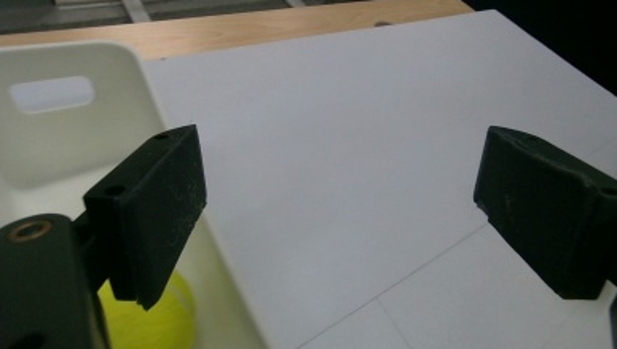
How far off is point (265, 123) from whoever took this picture? A rough figure will do.
33 cm
What is the distance between the camera and point (251, 8)? A rough figure will do.
188 cm
What depth would a depth sensor at the camera report for point (496, 54)? A rough figure will do.
53 cm
Is point (490, 201) farther from the camera than point (568, 263), or is it the other way around?
point (490, 201)
If I'm looking through this camera, how far away is point (544, 105)? A rough figure will do.
46 cm
